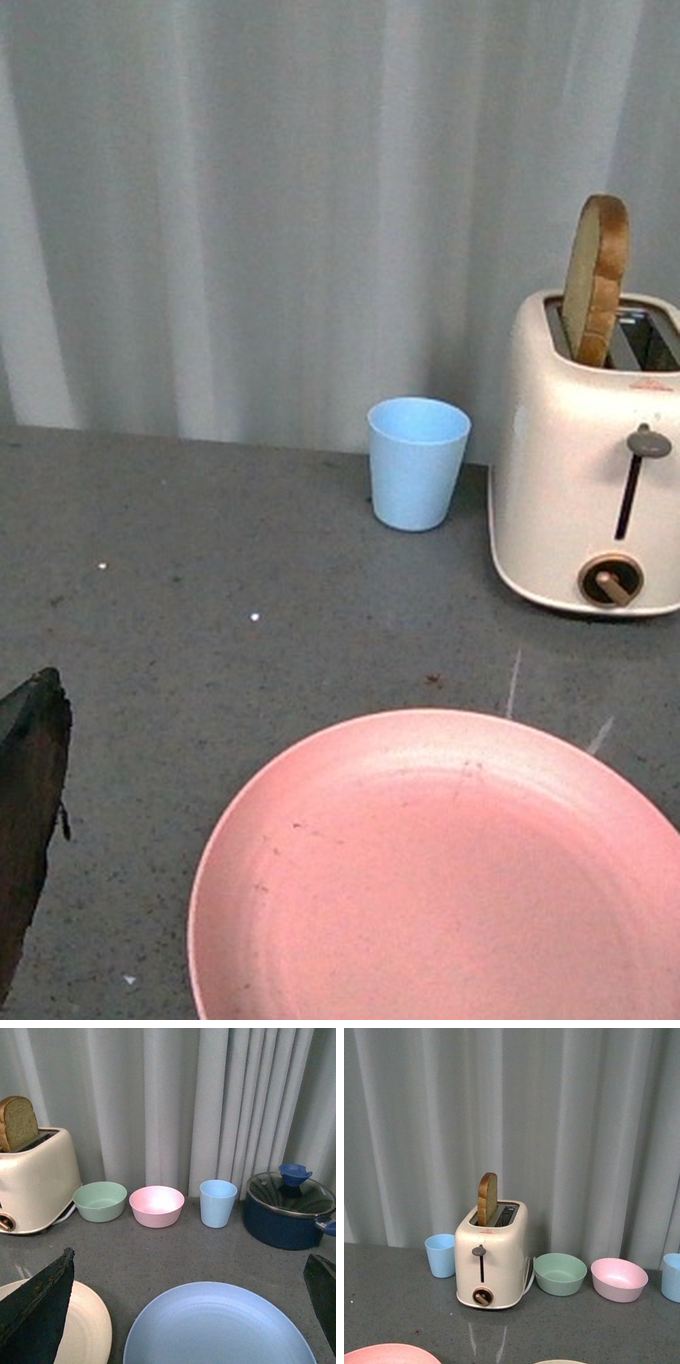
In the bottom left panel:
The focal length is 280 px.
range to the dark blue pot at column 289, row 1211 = 48.7 cm.
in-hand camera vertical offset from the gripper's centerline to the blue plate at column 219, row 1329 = 27.4 cm down.
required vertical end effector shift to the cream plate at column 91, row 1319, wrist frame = 25.6 cm down.
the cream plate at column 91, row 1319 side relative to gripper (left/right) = Left.
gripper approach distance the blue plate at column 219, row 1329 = 16.4 cm.
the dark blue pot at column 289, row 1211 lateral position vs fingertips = 21.1 cm right.
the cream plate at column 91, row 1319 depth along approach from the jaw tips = 16.5 cm.
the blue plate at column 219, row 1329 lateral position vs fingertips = 6.7 cm right.
